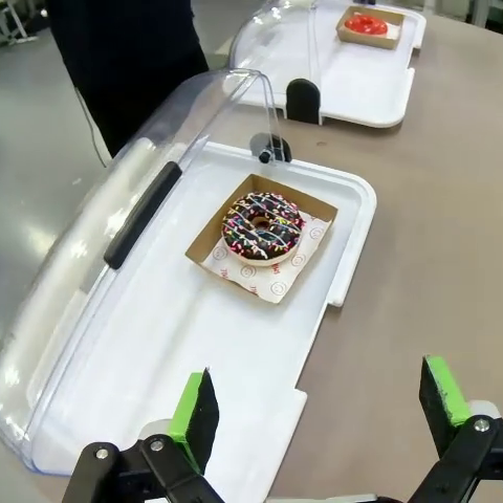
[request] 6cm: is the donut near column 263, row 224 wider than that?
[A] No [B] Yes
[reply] [B] Yes
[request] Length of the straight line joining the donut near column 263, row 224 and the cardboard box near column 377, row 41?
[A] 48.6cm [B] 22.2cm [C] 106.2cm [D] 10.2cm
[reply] [A] 48.6cm
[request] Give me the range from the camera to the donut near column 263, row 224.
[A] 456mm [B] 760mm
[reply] [A] 456mm
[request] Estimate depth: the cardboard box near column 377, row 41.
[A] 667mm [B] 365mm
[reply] [A] 667mm
